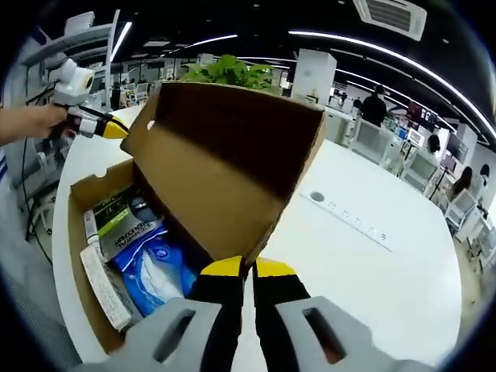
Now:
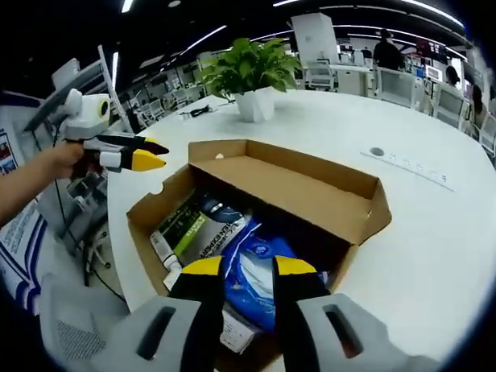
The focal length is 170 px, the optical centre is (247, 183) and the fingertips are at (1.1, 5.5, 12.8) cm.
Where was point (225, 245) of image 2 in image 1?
[134, 240]
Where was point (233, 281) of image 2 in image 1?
[132, 271]
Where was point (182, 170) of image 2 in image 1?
[126, 163]
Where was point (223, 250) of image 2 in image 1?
[130, 243]
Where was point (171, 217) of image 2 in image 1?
[105, 201]
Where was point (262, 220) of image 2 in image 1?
[169, 228]
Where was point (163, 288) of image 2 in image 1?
[77, 259]
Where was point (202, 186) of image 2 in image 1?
[138, 183]
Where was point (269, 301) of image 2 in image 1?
[152, 297]
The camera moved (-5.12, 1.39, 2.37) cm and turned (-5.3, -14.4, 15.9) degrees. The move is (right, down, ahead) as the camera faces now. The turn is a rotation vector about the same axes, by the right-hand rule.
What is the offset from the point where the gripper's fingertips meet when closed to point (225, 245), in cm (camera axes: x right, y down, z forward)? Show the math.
In image 1: (134, 240)
Lens distortion: too large to triangulate
Estimated depth: about 19.8 cm
Right of the camera: about -2.7 cm
Down from the camera: about 7.6 cm
Offset = (right, down, depth) - fingertips = (-2.7, 7.6, 19.8) - (1.1, 5.5, 12.8) = (-3.8, 2.1, 7.0) cm
Would the fingertips close on that exact spot? no
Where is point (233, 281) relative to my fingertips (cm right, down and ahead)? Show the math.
In image 1: (132, 271)
Lens distortion: too large to triangulate
Estimated depth: about 16.7 cm
Right of the camera: about -1.7 cm
Down from the camera: about 10.9 cm
Offset = (right, down, depth) - fingertips = (-1.7, 10.9, 16.7) - (1.1, 5.5, 12.8) = (-2.8, 5.4, 3.9) cm
Would the fingertips close on that exact spot? no
